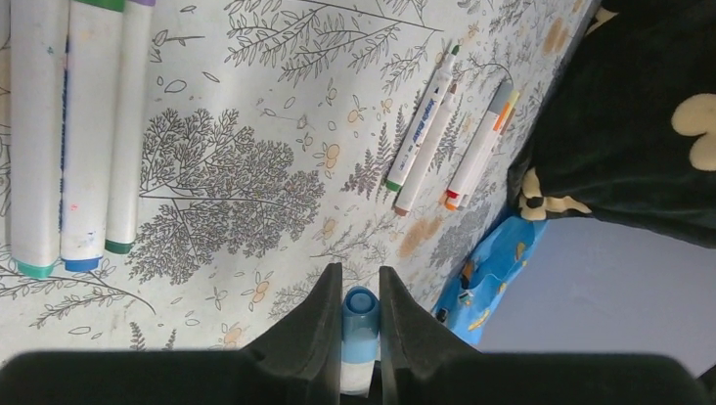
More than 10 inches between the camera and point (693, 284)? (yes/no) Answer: Yes
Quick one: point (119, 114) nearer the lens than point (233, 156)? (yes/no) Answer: Yes
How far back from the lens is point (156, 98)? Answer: 6.2 inches
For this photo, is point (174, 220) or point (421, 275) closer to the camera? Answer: Point (174, 220)
